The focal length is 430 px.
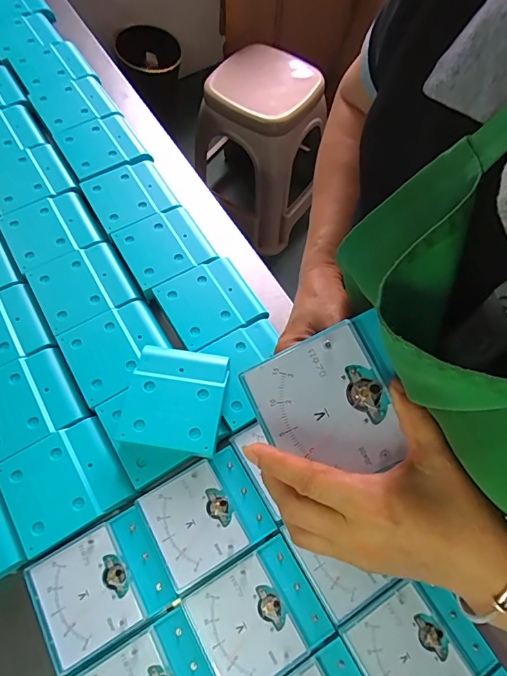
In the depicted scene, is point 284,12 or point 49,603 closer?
point 49,603

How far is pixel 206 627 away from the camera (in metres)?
0.398

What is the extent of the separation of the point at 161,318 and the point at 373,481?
393 mm

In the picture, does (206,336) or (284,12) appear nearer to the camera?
(206,336)

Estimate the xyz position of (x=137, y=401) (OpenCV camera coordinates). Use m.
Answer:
(-0.123, 0.067, 0.458)

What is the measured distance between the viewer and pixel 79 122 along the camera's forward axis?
25.55 inches

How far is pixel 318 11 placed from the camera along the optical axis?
1362 mm

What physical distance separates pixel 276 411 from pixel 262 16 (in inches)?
55.12

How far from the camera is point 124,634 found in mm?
394

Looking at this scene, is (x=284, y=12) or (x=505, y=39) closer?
(x=505, y=39)

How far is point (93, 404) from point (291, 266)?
1083 mm

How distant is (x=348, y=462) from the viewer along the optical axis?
27.7cm

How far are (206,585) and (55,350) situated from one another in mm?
306

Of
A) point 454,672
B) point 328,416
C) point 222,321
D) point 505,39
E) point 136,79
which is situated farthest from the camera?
point 136,79

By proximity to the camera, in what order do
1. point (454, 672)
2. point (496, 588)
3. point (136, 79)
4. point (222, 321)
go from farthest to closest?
1. point (136, 79)
2. point (222, 321)
3. point (454, 672)
4. point (496, 588)

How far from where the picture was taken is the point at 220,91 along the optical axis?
1182mm

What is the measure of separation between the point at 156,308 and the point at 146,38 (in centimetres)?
148.4

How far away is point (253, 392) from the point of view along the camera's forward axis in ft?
0.955

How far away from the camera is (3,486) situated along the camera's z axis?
1.442 ft

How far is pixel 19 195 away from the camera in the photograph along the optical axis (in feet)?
1.919

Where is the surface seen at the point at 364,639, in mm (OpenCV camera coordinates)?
(103, 279, 399)

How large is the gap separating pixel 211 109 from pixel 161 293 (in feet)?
2.899

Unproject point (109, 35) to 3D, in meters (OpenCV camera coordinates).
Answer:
(-0.488, -1.024, 1.464)
